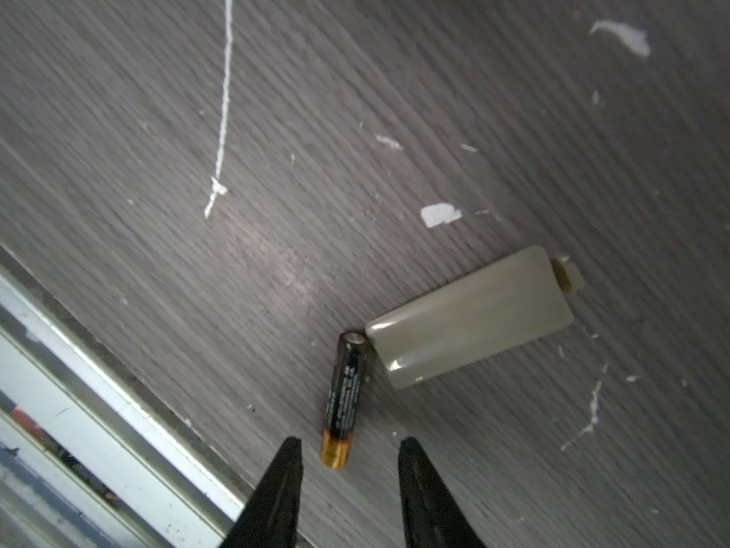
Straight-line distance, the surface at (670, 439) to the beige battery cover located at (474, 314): 7.9 cm.
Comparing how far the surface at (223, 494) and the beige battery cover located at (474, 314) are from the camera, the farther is the surface at (223, 494).
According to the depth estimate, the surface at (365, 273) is 9.8 cm from the camera.
